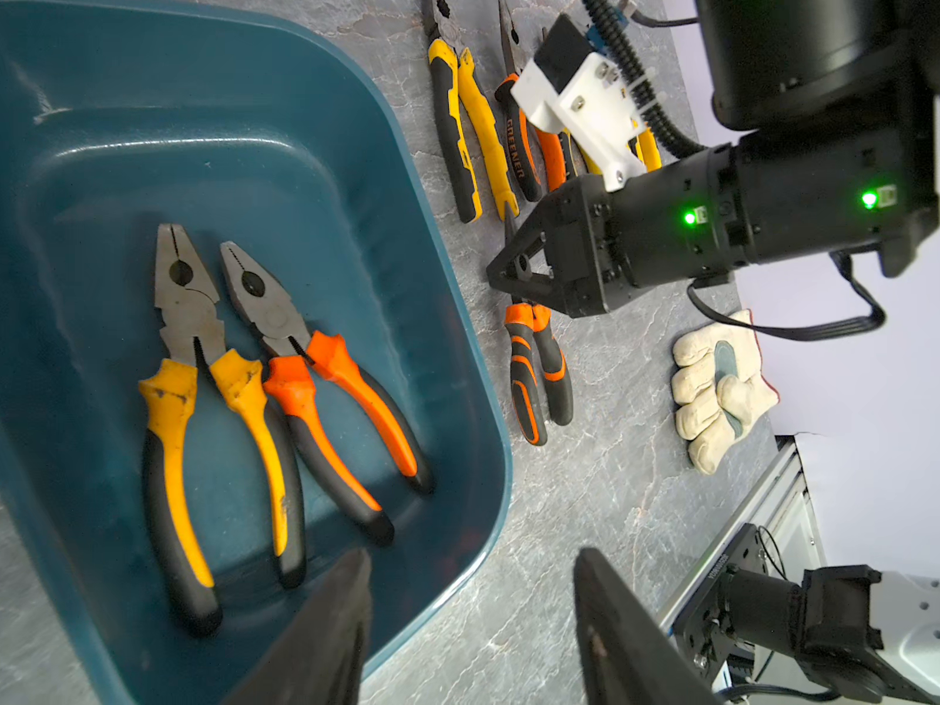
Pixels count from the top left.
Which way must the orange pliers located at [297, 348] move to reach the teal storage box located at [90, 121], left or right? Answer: left
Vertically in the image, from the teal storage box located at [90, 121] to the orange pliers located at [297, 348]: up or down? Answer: down
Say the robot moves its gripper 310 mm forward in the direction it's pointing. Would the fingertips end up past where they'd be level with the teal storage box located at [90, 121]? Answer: yes
